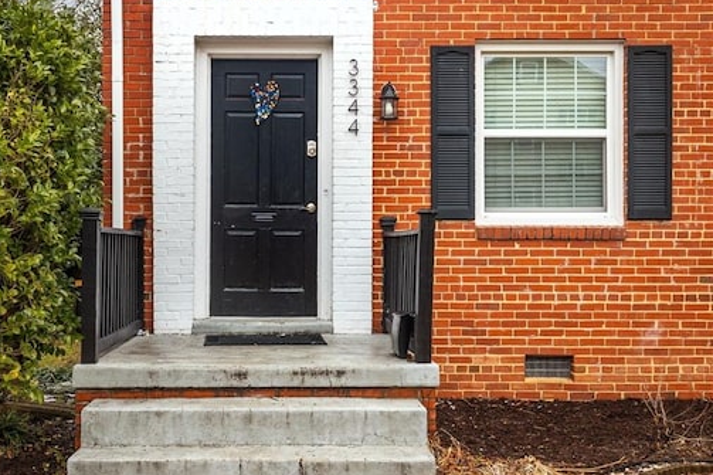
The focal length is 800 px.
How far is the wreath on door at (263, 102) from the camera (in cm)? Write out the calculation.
Opposite edges: (257, 81), (257, 125)
Actual span ~ 34.4 cm
Apparent span = 125 - 81 = 44 px
Depth = focal length * actual span / apparent span = 800 * 34.4 / 44 = 625.5 cm
